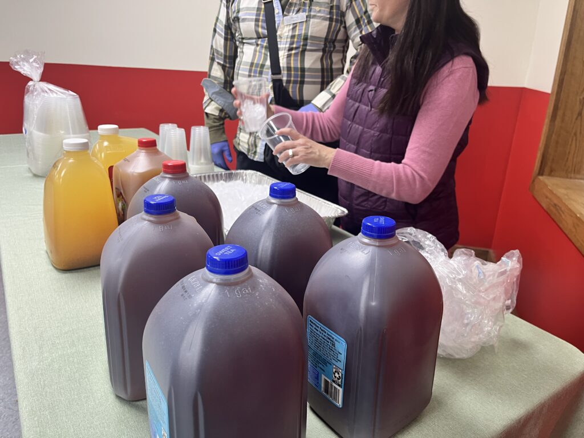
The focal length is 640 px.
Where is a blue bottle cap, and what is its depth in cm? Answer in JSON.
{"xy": [226, 259], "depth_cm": 71.8}
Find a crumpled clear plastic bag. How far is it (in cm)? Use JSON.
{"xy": [469, 293], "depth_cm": 98.7}
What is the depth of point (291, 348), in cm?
72.2
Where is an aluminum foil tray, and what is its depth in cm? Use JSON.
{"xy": [257, 193], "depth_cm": 131.1}
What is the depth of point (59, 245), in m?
1.121
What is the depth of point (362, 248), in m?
0.805
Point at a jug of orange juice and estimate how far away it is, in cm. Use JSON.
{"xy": [76, 209], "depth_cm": 111.0}
